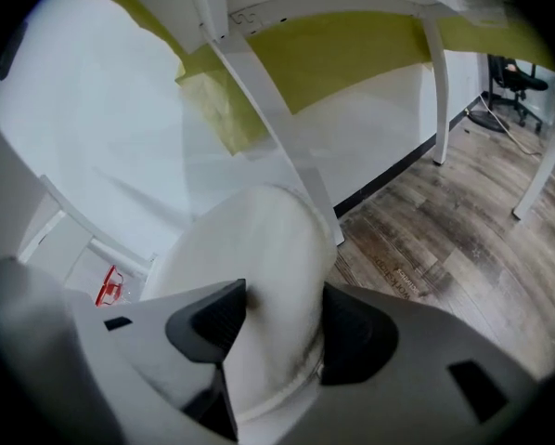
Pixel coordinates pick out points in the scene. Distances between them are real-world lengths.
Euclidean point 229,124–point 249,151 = 9.4 centimeters
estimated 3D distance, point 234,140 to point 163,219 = 37.6 centimeters
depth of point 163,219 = 42.4 centimeters
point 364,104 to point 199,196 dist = 63.2 centimeters
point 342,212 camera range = 60.4 centimeters
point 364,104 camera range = 33.1 centimeters
